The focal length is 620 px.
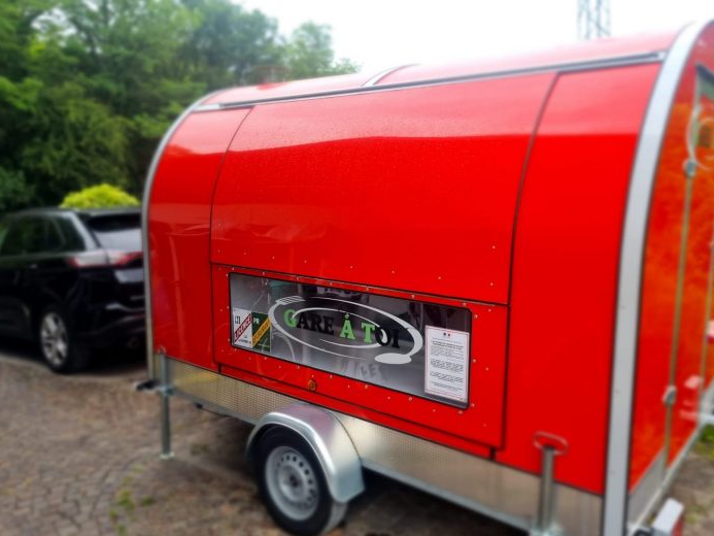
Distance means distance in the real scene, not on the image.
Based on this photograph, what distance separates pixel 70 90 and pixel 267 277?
2356 cm

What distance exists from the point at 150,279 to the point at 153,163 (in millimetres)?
856

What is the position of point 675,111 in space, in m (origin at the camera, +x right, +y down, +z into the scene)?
(1.26, -0.62, 2.46)

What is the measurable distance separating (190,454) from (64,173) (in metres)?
22.1

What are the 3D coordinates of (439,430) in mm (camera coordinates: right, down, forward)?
(401, 791, 3038)

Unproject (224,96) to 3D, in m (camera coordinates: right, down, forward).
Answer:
(-0.96, -1.24, 4.52)

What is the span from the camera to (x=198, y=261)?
420cm

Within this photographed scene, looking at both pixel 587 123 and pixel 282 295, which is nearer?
pixel 587 123

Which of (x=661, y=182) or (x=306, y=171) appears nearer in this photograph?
(x=661, y=182)

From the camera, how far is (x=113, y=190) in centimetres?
1356

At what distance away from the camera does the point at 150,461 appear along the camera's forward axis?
189 inches

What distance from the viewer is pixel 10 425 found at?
552cm

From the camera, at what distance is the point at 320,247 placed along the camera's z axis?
3435mm

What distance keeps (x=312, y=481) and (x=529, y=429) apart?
145cm

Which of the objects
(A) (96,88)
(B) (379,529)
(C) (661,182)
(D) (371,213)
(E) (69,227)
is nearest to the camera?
(C) (661,182)

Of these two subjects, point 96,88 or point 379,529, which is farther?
point 96,88

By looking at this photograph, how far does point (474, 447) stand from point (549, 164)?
1.33 metres

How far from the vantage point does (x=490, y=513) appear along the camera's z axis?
115 inches

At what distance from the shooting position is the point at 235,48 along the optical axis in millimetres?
39917

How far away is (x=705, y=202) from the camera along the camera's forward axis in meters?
3.10

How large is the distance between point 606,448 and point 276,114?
266cm

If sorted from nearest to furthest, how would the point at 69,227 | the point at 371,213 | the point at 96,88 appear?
the point at 371,213, the point at 69,227, the point at 96,88

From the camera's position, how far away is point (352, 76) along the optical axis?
147 inches
